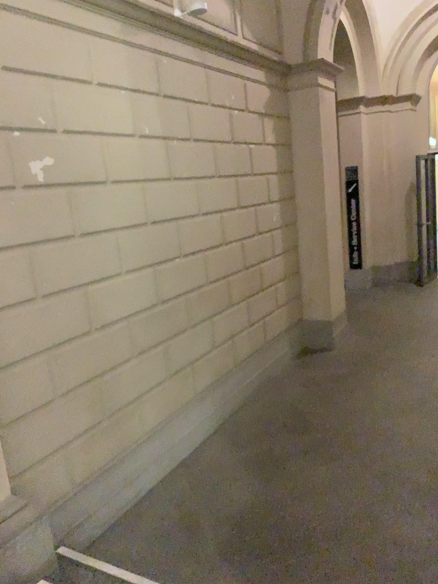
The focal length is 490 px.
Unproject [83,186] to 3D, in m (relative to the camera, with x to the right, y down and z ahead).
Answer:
(-0.77, -0.60, 2.78)

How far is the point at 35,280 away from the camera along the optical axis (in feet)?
8.27

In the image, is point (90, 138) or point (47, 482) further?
point (90, 138)

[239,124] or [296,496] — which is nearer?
[296,496]

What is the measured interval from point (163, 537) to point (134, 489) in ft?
1.61

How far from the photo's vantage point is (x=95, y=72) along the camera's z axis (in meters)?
2.84

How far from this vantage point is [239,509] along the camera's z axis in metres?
3.02

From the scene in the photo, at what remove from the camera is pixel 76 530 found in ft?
9.17

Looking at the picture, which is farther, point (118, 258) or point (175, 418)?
point (175, 418)

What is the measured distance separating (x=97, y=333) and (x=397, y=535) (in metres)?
2.02

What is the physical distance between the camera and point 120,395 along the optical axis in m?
3.11

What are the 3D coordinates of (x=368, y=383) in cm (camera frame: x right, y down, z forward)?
(141, 87, 464)

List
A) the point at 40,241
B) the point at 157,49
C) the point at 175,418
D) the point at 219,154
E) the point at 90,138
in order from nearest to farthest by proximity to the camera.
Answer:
the point at 40,241 < the point at 90,138 < the point at 157,49 < the point at 175,418 < the point at 219,154

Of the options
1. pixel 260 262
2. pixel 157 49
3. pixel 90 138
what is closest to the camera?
pixel 90 138

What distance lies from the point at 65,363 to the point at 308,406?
2.36 m

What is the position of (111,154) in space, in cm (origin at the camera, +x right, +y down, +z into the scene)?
(-65, -83, 297)

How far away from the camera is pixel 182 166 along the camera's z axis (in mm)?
3641

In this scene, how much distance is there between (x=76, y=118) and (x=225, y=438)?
2575 millimetres

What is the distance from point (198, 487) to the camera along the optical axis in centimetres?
330

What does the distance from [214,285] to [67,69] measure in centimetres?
200

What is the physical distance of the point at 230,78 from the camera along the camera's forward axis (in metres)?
4.27

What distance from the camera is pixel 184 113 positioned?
12.0 feet

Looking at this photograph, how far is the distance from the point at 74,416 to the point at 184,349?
1138 mm
